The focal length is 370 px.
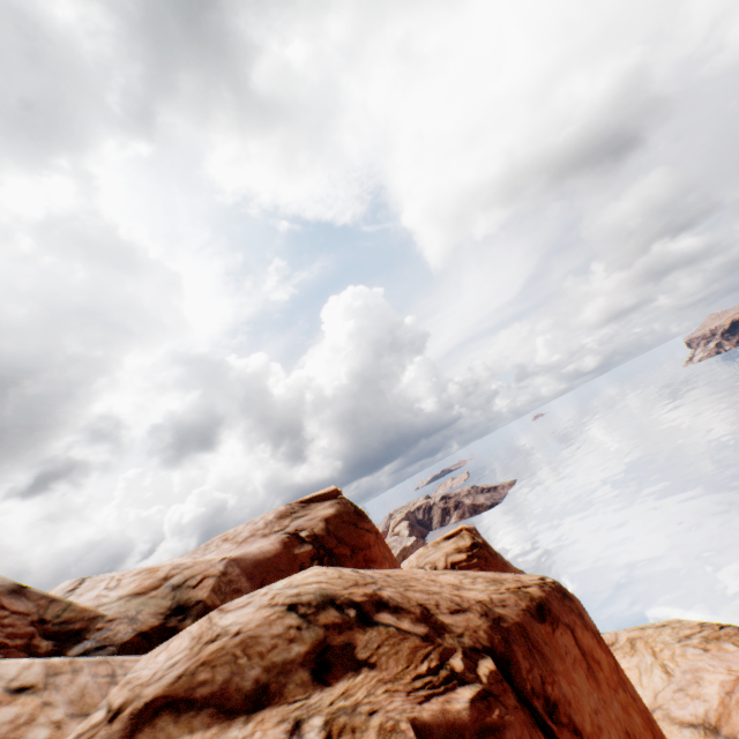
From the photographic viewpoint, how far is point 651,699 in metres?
14.0

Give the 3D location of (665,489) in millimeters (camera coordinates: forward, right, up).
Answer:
(68562, 54957, -22176)

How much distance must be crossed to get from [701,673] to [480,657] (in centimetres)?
1275

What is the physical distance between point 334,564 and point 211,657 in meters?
8.53

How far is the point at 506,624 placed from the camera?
9156 mm

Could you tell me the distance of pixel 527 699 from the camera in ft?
24.0

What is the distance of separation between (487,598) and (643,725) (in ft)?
17.4

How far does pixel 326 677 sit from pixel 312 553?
8.15 metres

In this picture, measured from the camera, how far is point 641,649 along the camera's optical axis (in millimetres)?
15758

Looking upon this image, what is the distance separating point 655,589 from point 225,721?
5759cm

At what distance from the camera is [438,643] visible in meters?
7.77

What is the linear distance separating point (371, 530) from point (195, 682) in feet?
38.9

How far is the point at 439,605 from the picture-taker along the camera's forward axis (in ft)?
30.4

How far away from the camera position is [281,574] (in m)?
12.8

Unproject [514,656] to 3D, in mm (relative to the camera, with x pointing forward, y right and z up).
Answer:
(8305, 3257, -6449)

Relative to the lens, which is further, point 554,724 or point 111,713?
point 554,724

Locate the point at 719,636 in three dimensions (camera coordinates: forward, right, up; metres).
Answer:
(15.09, 14.32, -10.92)

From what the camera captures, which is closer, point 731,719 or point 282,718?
point 282,718

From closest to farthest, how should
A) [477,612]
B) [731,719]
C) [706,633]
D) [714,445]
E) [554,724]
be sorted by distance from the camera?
1. [554,724]
2. [477,612]
3. [731,719]
4. [706,633]
5. [714,445]

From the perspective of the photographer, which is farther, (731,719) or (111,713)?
(731,719)

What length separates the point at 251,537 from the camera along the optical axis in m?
15.7

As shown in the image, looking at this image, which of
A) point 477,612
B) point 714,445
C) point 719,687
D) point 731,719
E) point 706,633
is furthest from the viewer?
point 714,445

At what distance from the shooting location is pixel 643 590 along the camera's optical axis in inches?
1794
